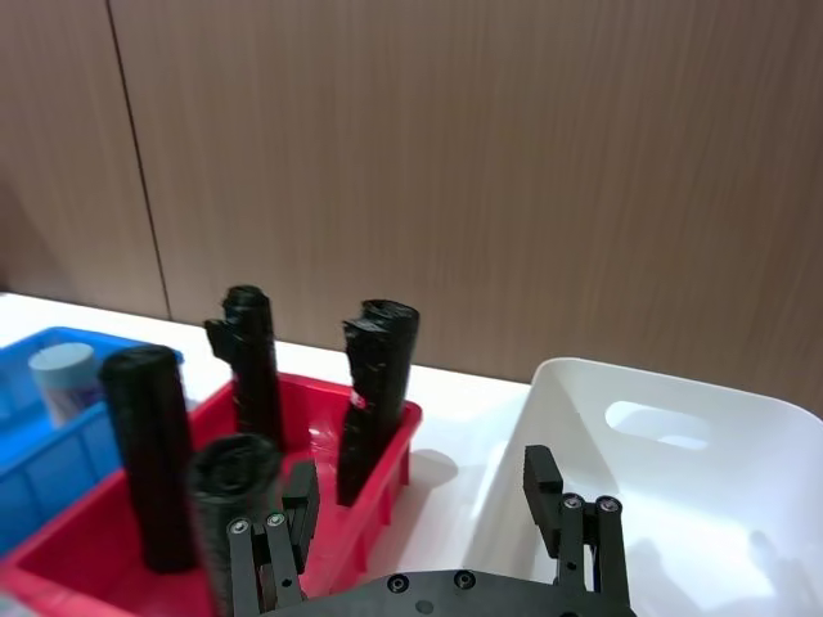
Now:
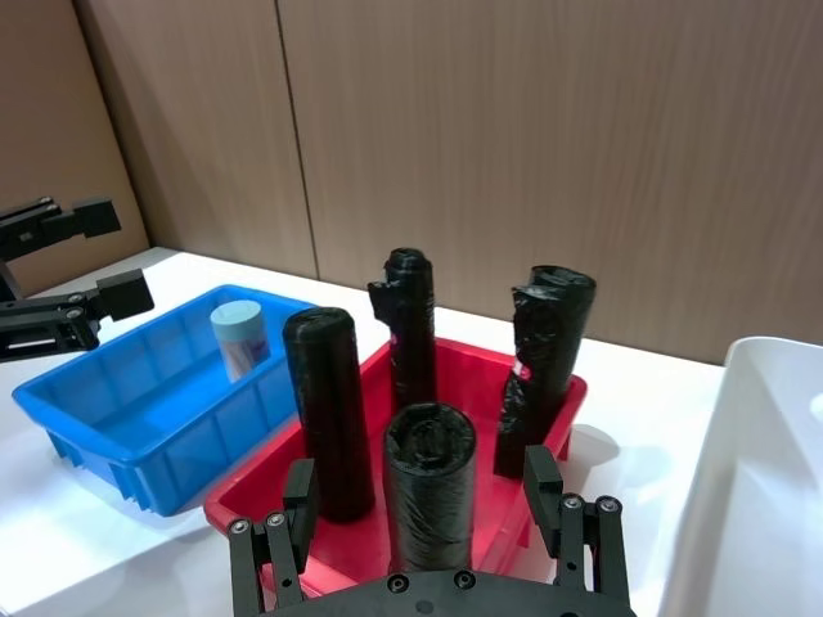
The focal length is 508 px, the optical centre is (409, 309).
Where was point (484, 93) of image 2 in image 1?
[327, 138]
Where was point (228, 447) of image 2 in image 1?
[42, 504]
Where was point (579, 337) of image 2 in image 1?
[408, 365]
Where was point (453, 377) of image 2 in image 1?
[298, 411]
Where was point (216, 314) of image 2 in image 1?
[37, 359]
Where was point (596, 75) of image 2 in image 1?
[425, 127]
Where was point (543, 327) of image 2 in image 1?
[373, 357]
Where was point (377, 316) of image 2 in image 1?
[216, 354]
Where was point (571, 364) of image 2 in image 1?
[402, 391]
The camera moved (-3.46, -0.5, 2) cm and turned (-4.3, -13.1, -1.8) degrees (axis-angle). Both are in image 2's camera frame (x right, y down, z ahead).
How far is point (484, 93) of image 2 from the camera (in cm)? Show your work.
In image 1: (327, 138)
Lens distortion: small
Corrected for the turn = (327, 138) rotated by (4.3, 13.1, 1.8) degrees = (449, 95)
Disparity in x = 449 - 484 = -35 px
Pixels from centre = 449 - 409 = 40 px
Depth = (focal length * move right - pixels from centre * move ahead) / disparity = (508 * (-3.46) - 40 * 2) / (-35) = (-1757.68 - 80) / (-35) = -1837.68 / (-35) = 52.5 cm
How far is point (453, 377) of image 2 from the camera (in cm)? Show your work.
In image 1: (298, 411)
Lens distortion: small
Corrected for the turn = (298, 411) rotated by (4.3, 13.1, 1.8) degrees = (414, 368)
Disparity in x = 414 - 453 = -39 px
Pixels from centre = 414 - 409 = 5 px
Depth = (focal length * move right - pixels from centre * move ahead) / disparity = (508 * (-3.46) - 5 * 2) / (-39) = (-1757.68 - 10) / (-39) = -1767.68 / (-39) = 45.3 cm
